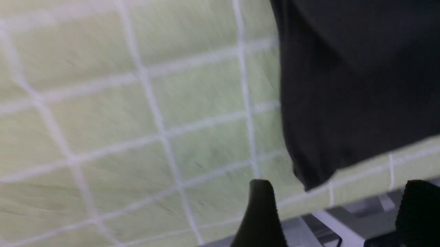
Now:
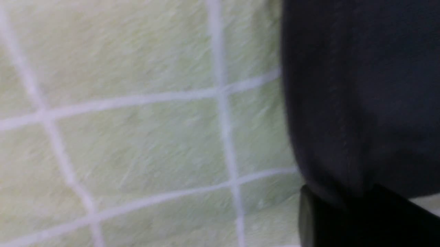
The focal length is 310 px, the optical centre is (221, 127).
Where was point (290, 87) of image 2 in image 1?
[288, 127]
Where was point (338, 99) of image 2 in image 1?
[311, 129]
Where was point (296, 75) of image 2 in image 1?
[290, 121]
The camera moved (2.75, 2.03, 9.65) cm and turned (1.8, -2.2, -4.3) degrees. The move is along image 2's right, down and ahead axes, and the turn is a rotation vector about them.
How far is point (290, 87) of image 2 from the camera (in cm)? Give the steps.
Match in image 1: (288, 127)
Lens distortion: small
With the camera's turn undone = (288, 127) rotated by (-1.8, 2.2, 4.3) degrees = (300, 142)
Parallax in y = 142 - 87 = 55 px
Pixels from centre = 142 - 127 = 15 px
Depth = (focal length * move down - pixels from centre * move ahead) / parallax = (310 * 2.03 - 15 * 9.65) / 55 = (629.3 - 144.75) / 55 = 484.55 / 55 = 8.8 cm
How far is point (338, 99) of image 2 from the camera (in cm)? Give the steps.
Match in image 1: (311, 129)
Lens distortion: small
With the camera's turn undone = (311, 129) rotated by (-1.8, 2.2, 4.3) degrees = (323, 146)
Parallax in y = 146 - 99 = 47 px
Pixels from centre = 146 - 127 = 19 px
Depth = (focal length * move down - pixels from centre * move ahead) / parallax = (310 * 2.03 - 19 * 9.65) / 47 = (629.3 - 183.35) / 47 = 445.95 / 47 = 9.5 cm
